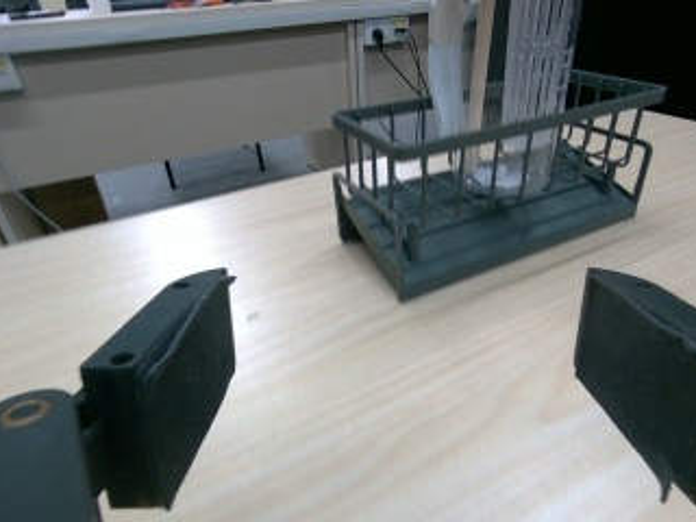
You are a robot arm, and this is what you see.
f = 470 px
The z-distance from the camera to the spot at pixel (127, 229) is 0.428 metres.
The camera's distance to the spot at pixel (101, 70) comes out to 1.379 metres.
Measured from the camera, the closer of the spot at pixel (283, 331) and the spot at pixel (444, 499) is the spot at pixel (444, 499).
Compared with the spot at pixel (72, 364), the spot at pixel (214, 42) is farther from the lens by 1.184 metres.
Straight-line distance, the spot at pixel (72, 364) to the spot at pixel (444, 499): 0.221 metres.
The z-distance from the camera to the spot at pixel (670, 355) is 0.071 metres.
